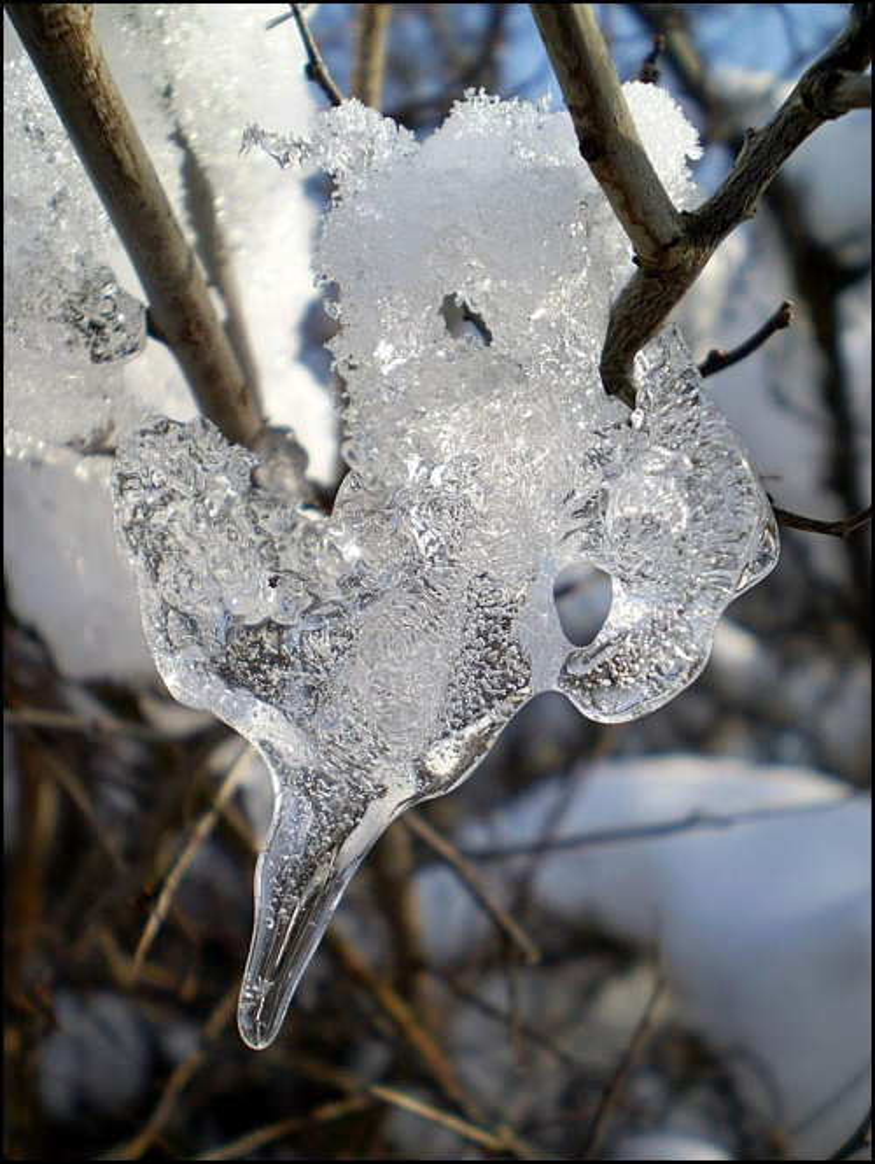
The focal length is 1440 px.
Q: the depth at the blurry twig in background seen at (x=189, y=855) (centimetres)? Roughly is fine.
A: Roughly 25cm from the viewpoint.
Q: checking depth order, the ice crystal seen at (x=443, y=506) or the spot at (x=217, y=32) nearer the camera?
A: Going with the ice crystal seen at (x=443, y=506).
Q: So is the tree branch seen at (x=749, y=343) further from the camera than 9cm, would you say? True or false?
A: true
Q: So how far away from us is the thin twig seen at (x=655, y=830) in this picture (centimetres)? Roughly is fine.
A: I'd say 31cm.
